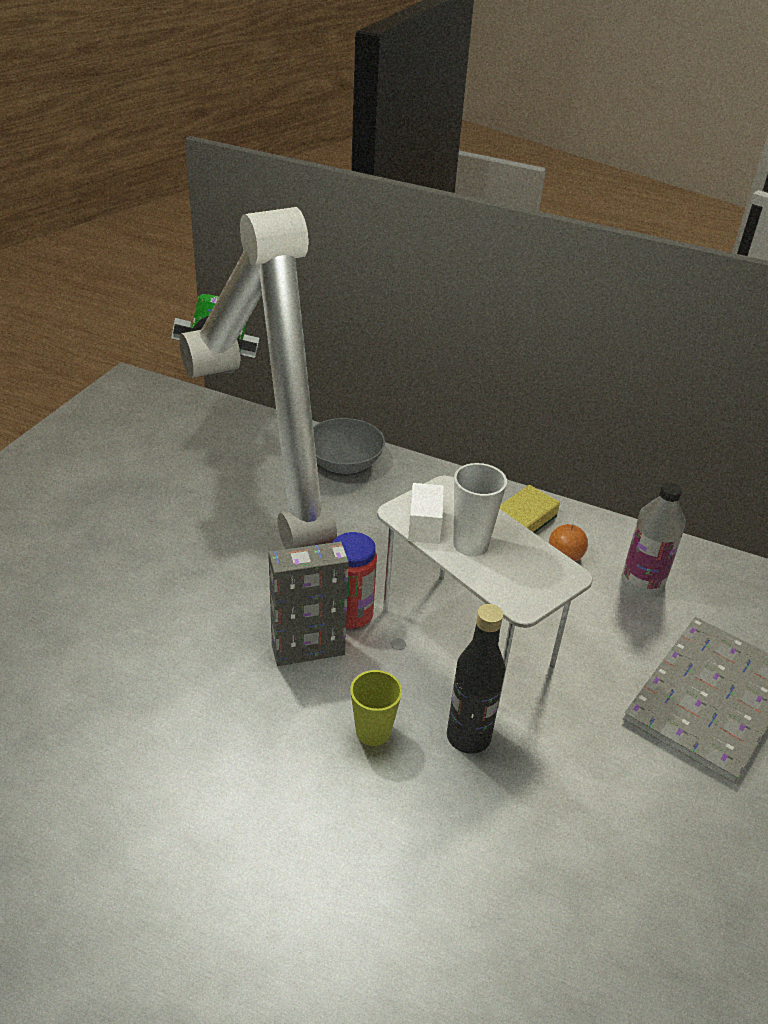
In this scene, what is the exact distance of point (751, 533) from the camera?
1901mm

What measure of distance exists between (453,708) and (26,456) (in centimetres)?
92.9

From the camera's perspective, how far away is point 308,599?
4.140 ft

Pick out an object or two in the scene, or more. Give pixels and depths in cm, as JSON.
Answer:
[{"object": "cup", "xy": [476, 507], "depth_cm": 118.8}, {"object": "box", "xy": [308, 602], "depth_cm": 126.5}]

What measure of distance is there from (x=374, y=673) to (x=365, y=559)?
0.168 meters

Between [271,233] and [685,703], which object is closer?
[271,233]

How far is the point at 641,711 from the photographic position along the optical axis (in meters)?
1.284

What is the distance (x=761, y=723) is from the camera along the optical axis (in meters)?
1.279

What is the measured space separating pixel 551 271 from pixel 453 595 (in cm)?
68.2

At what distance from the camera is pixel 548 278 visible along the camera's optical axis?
69.69 inches

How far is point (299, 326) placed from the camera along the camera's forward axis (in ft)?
4.052

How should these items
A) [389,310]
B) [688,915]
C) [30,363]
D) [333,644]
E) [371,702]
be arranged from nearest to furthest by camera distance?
[688,915]
[371,702]
[333,644]
[389,310]
[30,363]

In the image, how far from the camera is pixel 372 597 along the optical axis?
1.372 metres

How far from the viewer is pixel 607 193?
4.615m

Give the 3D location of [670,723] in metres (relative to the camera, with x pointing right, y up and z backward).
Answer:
(0.385, -0.284, -1.271)

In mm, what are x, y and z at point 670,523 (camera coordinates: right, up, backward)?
(423, -17, -1396)

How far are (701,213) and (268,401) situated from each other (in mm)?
3081

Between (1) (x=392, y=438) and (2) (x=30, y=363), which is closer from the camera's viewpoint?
(1) (x=392, y=438)
